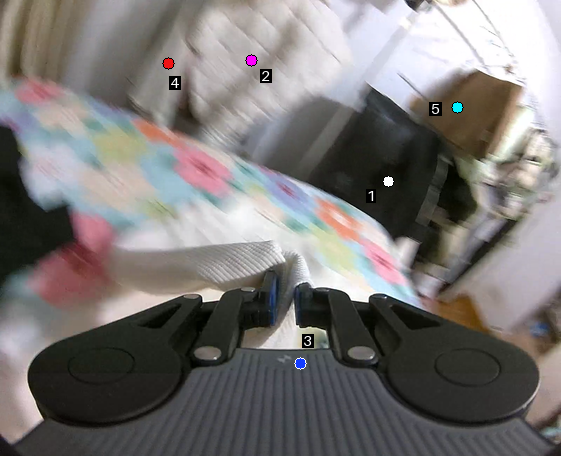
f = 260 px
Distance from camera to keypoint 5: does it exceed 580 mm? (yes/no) Yes.
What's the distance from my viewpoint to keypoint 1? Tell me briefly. Keypoint 1 sits about 1068 mm away.
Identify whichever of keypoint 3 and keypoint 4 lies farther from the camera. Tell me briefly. Keypoint 4, I'd say.
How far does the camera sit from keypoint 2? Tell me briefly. The camera is 745 mm from keypoint 2.
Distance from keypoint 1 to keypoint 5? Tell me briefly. I'd say 565 mm.
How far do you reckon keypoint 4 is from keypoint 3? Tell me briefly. I'd say 988 mm.
